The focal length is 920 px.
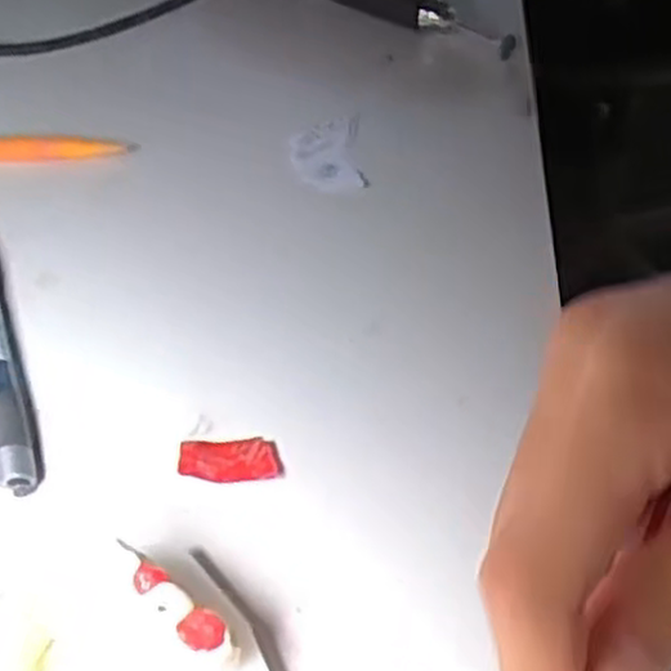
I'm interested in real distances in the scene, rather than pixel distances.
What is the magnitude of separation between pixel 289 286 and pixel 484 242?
71 mm

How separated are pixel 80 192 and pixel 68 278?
0.142 ft

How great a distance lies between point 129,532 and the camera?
26.3cm

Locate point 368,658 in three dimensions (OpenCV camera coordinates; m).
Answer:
(0.009, 0.082, 0.238)

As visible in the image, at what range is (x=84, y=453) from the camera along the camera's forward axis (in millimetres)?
285

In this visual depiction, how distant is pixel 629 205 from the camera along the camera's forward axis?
1.394 meters

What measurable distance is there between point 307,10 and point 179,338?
0.187 m

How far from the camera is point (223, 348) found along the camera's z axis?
0.306m

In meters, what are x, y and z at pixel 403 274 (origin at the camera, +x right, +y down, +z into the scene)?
(0.024, -0.021, 0.316)

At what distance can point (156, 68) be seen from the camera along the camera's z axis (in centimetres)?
39.5

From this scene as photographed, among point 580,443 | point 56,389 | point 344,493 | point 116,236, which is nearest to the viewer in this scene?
point 580,443

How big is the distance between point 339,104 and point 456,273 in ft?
0.336

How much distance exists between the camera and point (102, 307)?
0.324m

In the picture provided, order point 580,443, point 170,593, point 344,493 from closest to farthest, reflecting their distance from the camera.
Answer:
point 580,443 → point 170,593 → point 344,493

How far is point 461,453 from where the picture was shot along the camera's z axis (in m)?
0.274

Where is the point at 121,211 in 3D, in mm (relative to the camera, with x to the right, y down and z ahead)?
(-80, -47, 351)

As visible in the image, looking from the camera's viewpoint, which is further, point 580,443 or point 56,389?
point 56,389

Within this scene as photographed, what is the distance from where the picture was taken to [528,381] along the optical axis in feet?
0.939

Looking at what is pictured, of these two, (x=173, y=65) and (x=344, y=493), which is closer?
(x=344, y=493)

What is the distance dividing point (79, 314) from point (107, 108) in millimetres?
106

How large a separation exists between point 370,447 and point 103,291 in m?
0.117

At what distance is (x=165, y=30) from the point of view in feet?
1.352

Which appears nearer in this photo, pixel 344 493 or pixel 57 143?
pixel 344 493
